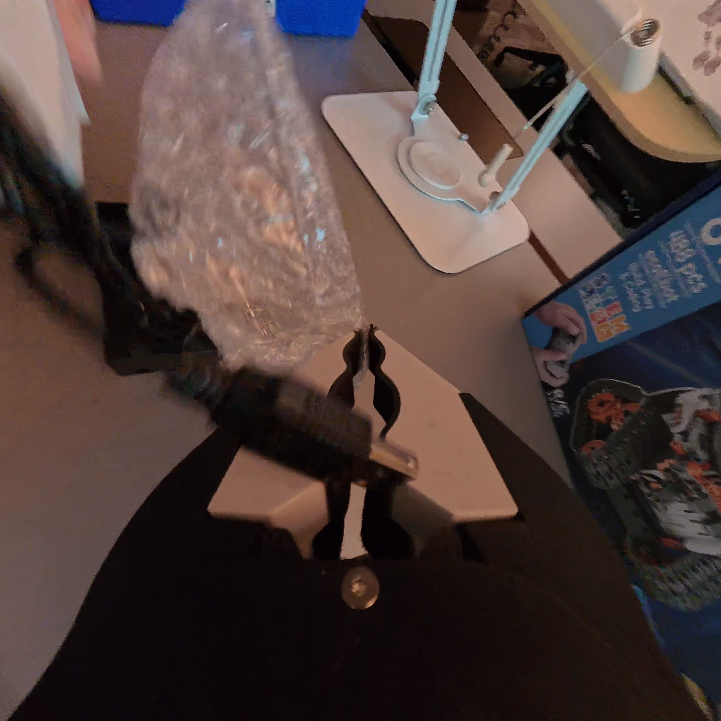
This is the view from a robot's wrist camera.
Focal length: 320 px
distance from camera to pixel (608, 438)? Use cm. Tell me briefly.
23.5 cm from the camera.
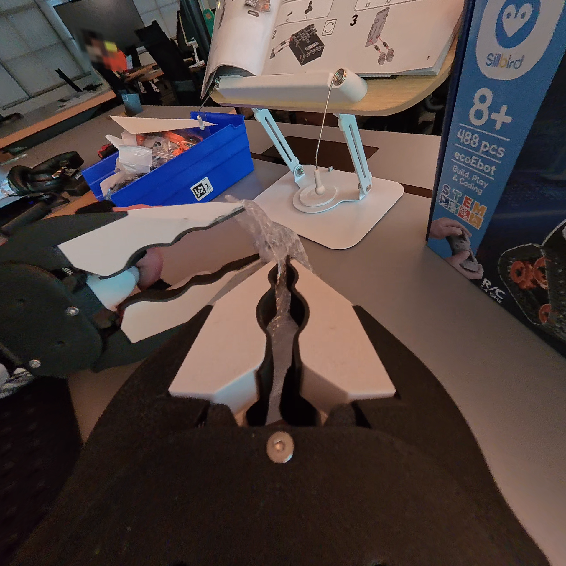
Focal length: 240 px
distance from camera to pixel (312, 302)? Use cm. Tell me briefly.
9.6 cm from the camera.
